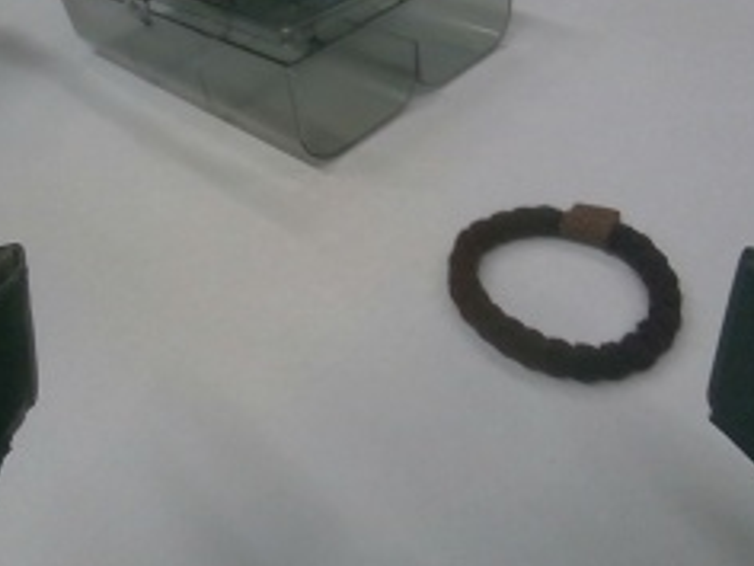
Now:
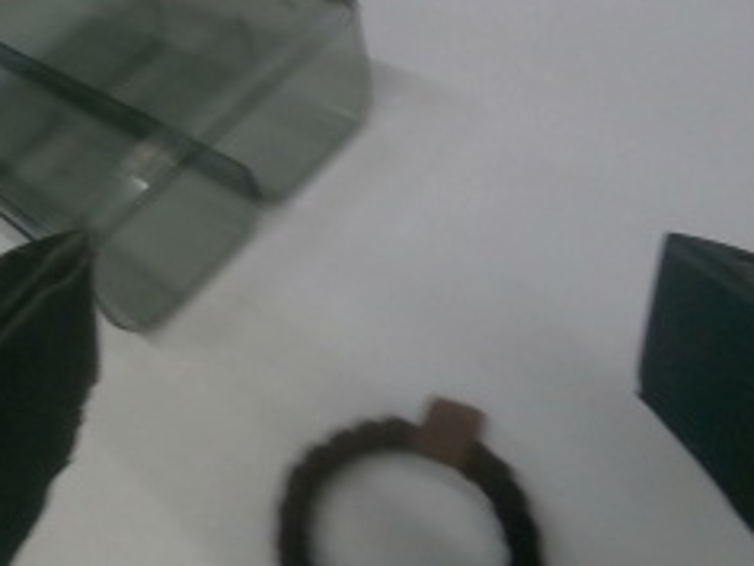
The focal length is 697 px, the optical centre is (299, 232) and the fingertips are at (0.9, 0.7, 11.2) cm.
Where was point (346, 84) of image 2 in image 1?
out of view
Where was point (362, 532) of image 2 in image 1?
[519, 284]
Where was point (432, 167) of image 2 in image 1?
[563, 73]
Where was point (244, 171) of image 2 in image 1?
[413, 44]
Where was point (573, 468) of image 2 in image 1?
[701, 246]
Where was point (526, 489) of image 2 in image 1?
[665, 251]
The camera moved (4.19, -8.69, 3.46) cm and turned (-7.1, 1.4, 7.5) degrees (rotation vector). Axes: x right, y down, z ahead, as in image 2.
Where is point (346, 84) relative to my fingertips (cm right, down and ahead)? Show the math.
Match in image 1: out of view, so can't triangulate
Depth by eye ≈ 23.5 cm
Right of the camera = (x − centre x) × depth ÷ focal length = (346 − 299) × 23.5 ÷ 697 = 1.6 cm
Down from the camera = (y − centre y) × depth ÷ focal length = (84 − 232) × 23.5 ÷ 697 = -5.0 cm
From the fingertips = (right, down, depth) − fingertips = (1.6, -5.0, 23.5) − (0.9, 0.7, 11.2) = (0.7, -5.7, 12.3) cm
Is that point where the fingertips would close? no
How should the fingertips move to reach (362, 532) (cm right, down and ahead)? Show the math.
Match in image 1: (519, 284)
Lens distortion: small
Without the rotation = (519, 284) rotated by (7.1, -1.4, -7.5) degrees = (500, 170)
Parallax in y = 170 − 532 = -362 px
Pixels from centre = 170 − 232 = -62 px
Depth = (focal length × move down − pixels from centre × move ahead) ÷ parallax = (697 × (-8.69) − (-62) × 3.46) ÷ (-362) = (-6056.93 − (-214.52)) ÷ (-362) = -5842.41 ÷ (-362) = 16.1 cm
Right of the camera = (x − centre x) × depth ÷ focal length = (362 − 299) × 16.1 ÷ 697 = 1.5 cm
Down from the camera = (y − centre y) × depth ÷ focal length = (532 − 232) × 16.1 ÷ 697 = 6.9 cm
From the fingertips = (right, down, depth) − fingertips = (1.5, 6.9, 16.1) − (0.9, 0.7, 11.2) = (0.6, 6.2, 4.9) cm
Is that point where the fingertips would close? no
